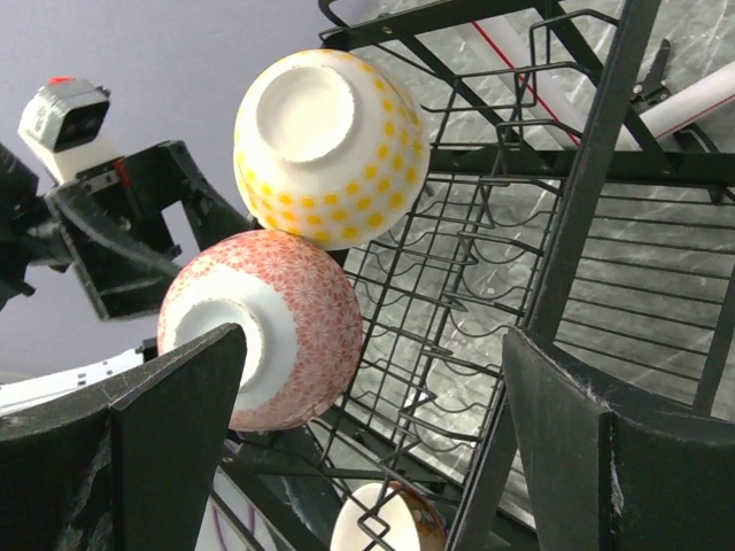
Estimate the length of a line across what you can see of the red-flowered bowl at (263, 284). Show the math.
Real size: about 10.6 cm
Edge pixels: (198, 255), (334, 400)
Apparent size = sqrt((334 - 198)^2 + (400 - 255)^2) = 199 px
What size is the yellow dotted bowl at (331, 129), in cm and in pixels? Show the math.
Real size: about 10.5 cm
Edge pixels: (238, 114), (423, 183)
Apparent size = sqrt((423 - 238)^2 + (183 - 114)^2) = 197 px
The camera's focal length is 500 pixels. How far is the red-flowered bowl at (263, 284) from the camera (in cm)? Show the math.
Distance from the camera = focal length * real size / apparent size = 500 * 10.6 / 199 = 26.6 cm
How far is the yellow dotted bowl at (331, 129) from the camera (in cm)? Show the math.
Distance from the camera = focal length * real size / apparent size = 500 * 10.5 / 197 = 26.6 cm
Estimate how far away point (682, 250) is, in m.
0.373
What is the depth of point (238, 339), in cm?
14.5
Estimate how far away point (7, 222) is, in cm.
38.2
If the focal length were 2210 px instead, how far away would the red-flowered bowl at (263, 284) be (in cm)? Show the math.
Distance from the camera = focal length * real size / apparent size = 2210 * 10.6 / 199 = 117.7 cm
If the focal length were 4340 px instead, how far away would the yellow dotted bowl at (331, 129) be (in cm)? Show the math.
Distance from the camera = focal length * real size / apparent size = 4340 * 10.5 / 197 = 231.3 cm
